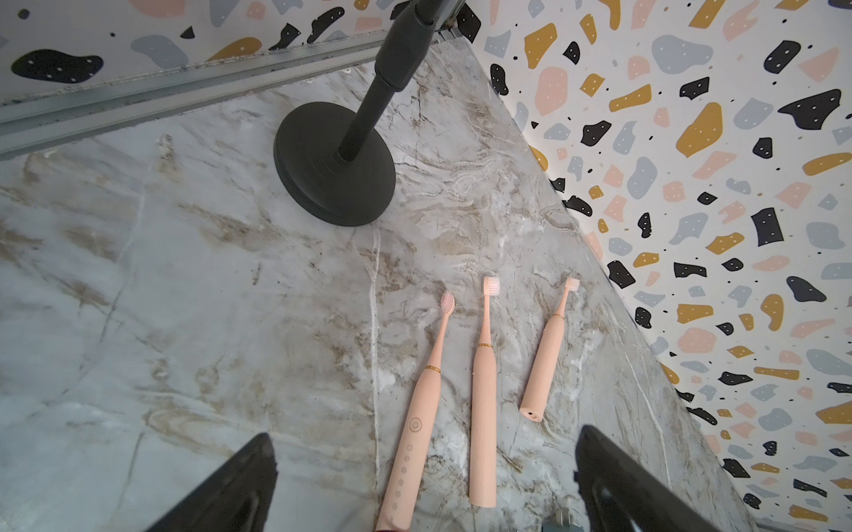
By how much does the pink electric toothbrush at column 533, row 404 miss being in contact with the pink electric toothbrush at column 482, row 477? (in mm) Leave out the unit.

53

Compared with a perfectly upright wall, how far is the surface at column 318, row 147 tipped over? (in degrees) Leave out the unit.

82

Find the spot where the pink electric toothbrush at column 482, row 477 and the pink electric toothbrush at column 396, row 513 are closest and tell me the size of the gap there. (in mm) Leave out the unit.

38

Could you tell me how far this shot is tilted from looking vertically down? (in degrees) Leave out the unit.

39

